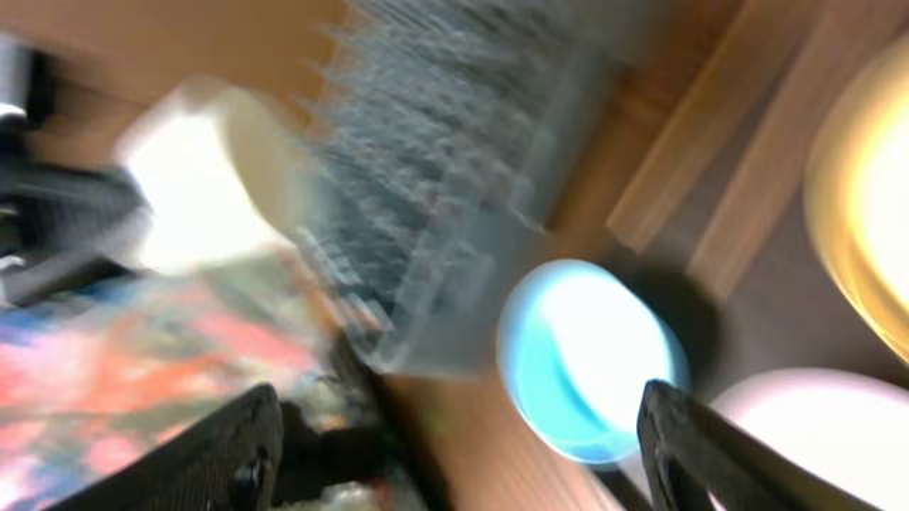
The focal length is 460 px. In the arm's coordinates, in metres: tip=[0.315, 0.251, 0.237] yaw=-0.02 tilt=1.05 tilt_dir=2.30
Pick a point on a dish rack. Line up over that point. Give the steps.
Dish rack: pixel (472, 78)
Going straight down, the gripper lands at: (770, 398)
Gap right in the image: about -0.226 m
Gap up in the image: about 0.308 m
Image right, in the arm's axes = (cos(yaw), sin(yaw)) = (cos(-0.02), sin(-0.02)) = (1.000, -0.020)
Image up, in the arm's axes = (-sin(yaw), cos(yaw)) = (0.020, 1.000)
Move = gap right * image right + gap up * image up = -0.226 * (1.000, -0.020) + 0.308 * (0.020, 1.000) = (-0.220, 0.313) m
New position = tip + move = (0.315, 0.251) + (-0.220, 0.313) = (0.095, 0.564) m
Distance to move = sqrt((-0.220)^2 + 0.313^2) = 0.383 m
Lined up before the move (within 0.02 m)? 0.383 >= 0.02, so no
